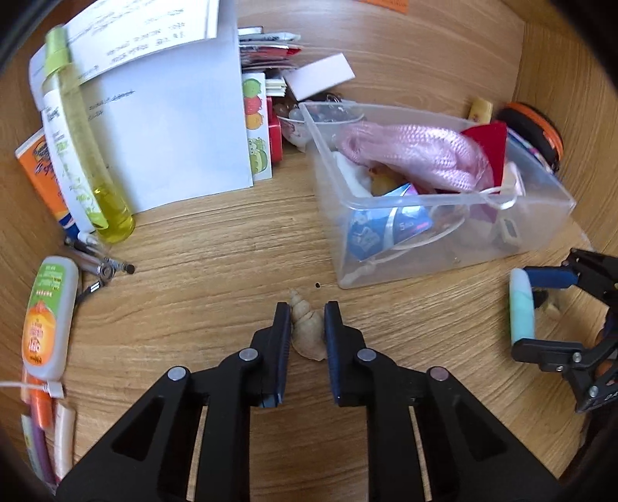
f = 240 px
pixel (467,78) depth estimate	27.1 cm.
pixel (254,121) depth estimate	18.5 cm.
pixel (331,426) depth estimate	9.5 cm.
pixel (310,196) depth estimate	21.5 cm.
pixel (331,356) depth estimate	8.2 cm.
